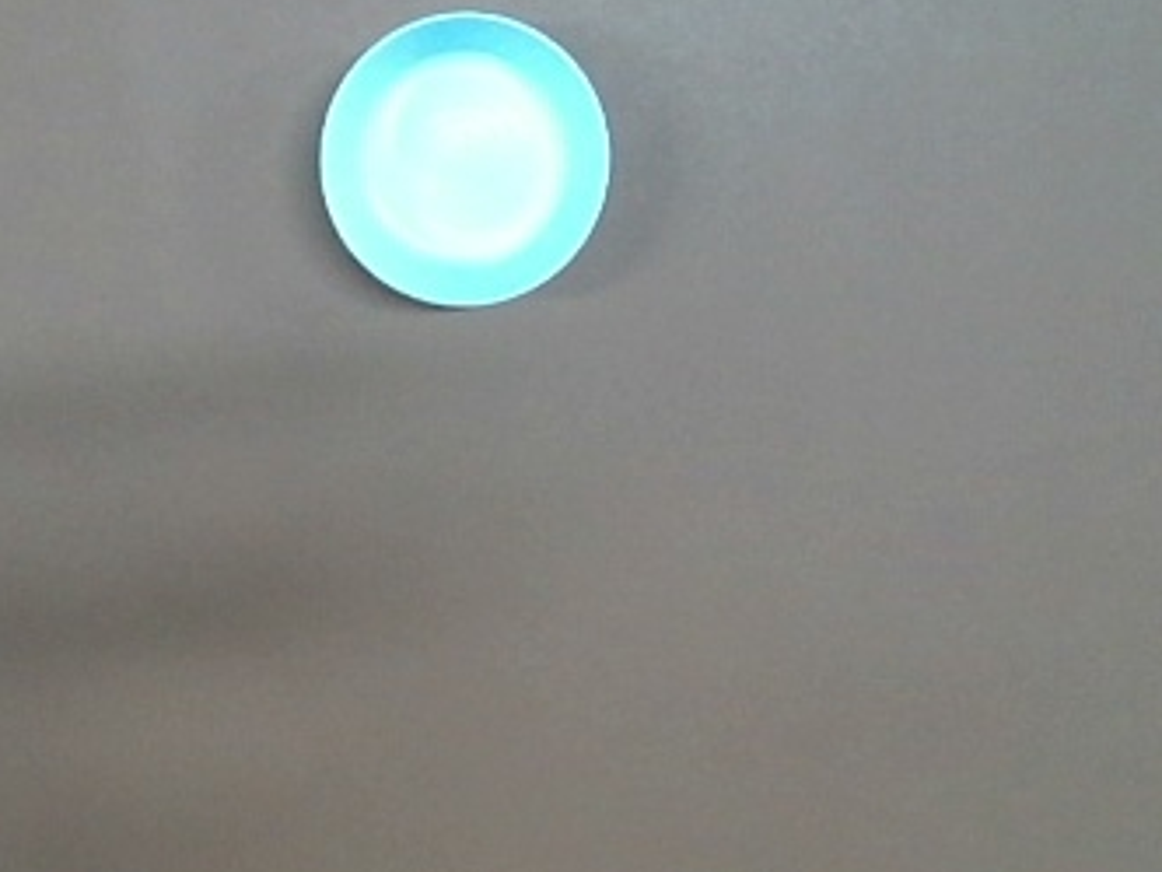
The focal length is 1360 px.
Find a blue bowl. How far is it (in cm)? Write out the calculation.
Pixel: (463, 138)
Endpoints: (465, 12), (465, 306)
Apparent size = 306 - 12 = 294 px
Real size ~ 12.2 cm
Distance = focal length * real size / apparent size = 1360 * 12.2 / 294 = 56.4 cm
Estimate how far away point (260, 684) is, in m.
0.65
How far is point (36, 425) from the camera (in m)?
0.63
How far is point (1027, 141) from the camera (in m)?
0.58
